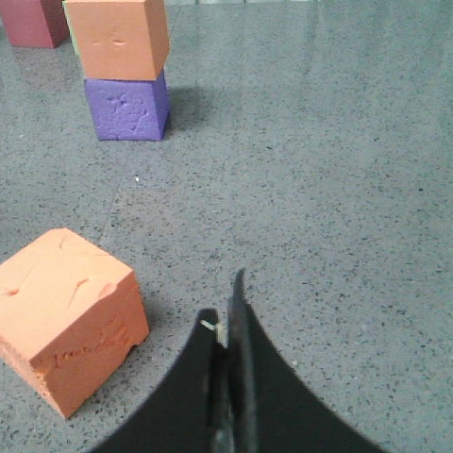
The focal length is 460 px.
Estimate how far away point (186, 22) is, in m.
0.63
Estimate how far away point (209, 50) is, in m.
0.56
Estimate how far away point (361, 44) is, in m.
0.55
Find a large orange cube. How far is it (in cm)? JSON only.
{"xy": [121, 35], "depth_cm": 35.8}
